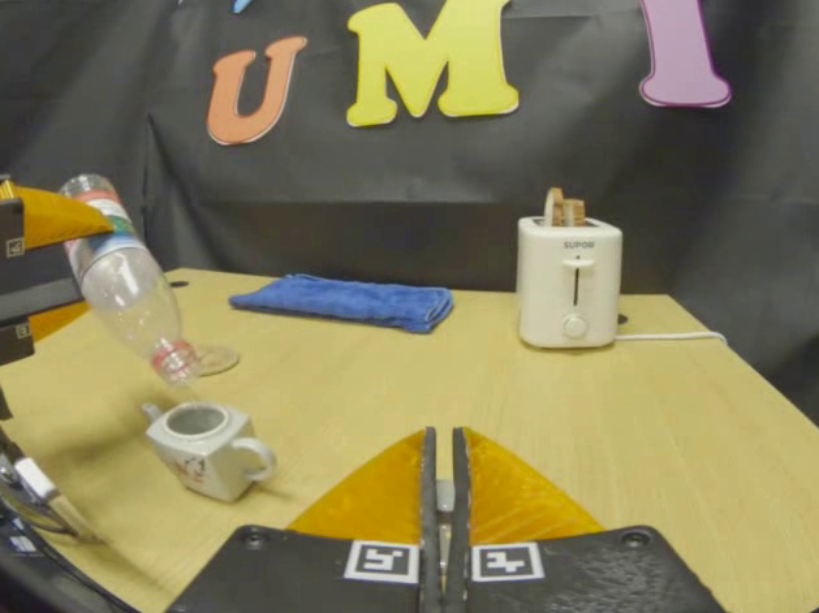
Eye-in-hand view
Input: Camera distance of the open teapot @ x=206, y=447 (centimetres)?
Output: around 18.4 centimetres
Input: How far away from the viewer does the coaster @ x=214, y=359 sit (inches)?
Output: around 16.2 inches
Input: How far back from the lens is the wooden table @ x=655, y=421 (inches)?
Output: around 11.4 inches
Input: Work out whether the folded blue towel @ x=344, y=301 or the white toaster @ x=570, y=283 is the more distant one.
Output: the folded blue towel
